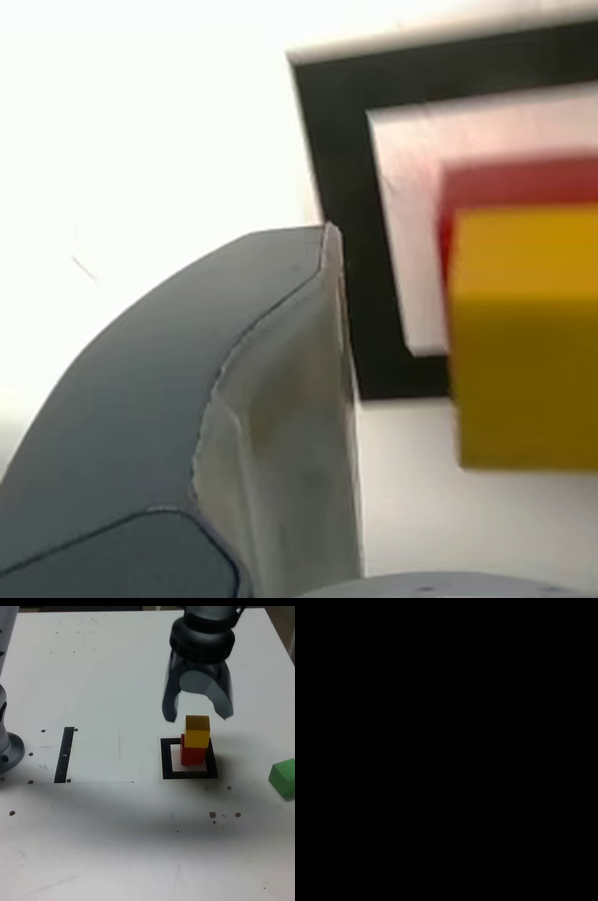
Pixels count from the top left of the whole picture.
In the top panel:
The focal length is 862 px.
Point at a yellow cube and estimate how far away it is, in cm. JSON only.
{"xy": [570, 335], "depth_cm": 15.8}
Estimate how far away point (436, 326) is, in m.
0.247
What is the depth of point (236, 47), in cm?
21.8
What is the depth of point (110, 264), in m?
0.257
